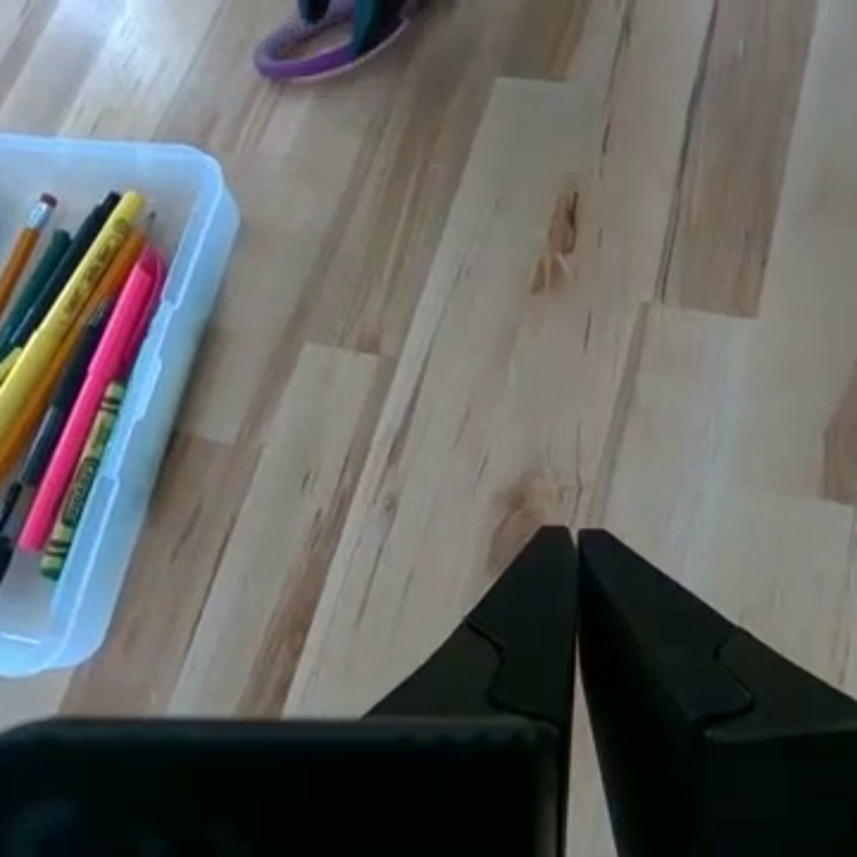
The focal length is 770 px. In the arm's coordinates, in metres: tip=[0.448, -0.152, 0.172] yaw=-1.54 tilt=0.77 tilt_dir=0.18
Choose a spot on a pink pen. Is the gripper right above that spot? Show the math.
Pink pen: at (134, 308)
Spot straight below the gripper: (618, 687)
Offset right in the picture ≈ -0.195 m
Offset up in the picture ≈ 0.157 m
Picture right, in the arm's axes = (cos(yaw), sin(yaw)) = (cos(-1.54), sin(-1.54)) = (0.031, -1.000)
Picture up, in the arm's axes = (-sin(yaw), cos(yaw)) = (1.000, 0.031)
Move = offset right × picture right + offset up × picture up = -0.195 × (0.031, -1.000) + 0.157 × (1.000, 0.031) = (0.151, 0.200) m
Goal = tip + move = (0.448, -0.152) + (0.151, 0.200) = (0.599, 0.048) m
Length of the move = √(0.151² + 0.200²) = 0.251 m
Lined up (within 0.02 m)? 0.251 ≥ 0.02, so no
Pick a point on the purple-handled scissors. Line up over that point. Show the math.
Purple-handled scissors: at (372, 39)
Spot straight below the gripper: (618, 687)
Offset right in the picture ≈ -0.097 m
Offset up in the picture ≈ 0.291 m
Picture right, in the arm's axes = (cos(yaw), sin(yaw)) = (cos(-1.54), sin(-1.54)) = (0.031, -1.000)
Picture up, in the arm's axes = (-sin(yaw), cos(yaw)) = (1.000, 0.031)
Move = offset right × picture right + offset up × picture up = -0.097 × (0.031, -1.000) + 0.291 × (1.000, 0.031) = (0.288, 0.106) m
Goal = tip + move = (0.448, -0.152) + (0.288, 0.106) = (0.736, -0.046) m
Length of the move = √(0.288² + 0.106²) = 0.307 m
Lined up to begin with (within 0.02 m)? 0.307 ≥ 0.02, so no
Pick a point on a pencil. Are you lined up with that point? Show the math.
Pencil: at (27, 236)
Spot straight below the gripper: (618, 687)
Offset right in the picture ≈ -0.258 m
Offset up in the picture ≈ 0.202 m
Picture right, in the arm's axes = (cos(yaw), sin(yaw)) = (cos(-1.54), sin(-1.54)) = (0.031, -1.000)
Picture up, in the arm's axes = (-sin(yaw), cos(yaw)) = (1.000, 0.031)
Move = offset right × picture right + offset up × picture up = -0.258 × (0.031, -1.000) + 0.202 × (1.000, 0.031) = (0.194, 0.264) m
Goal = tip + move = (0.448, -0.152) + (0.194, 0.264) = (0.642, 0.112) m
Length of the move = √(0.194² + 0.264²) = 0.328 m
Lined up (within 0.02 m)? 0.328 ≥ 0.02, so no
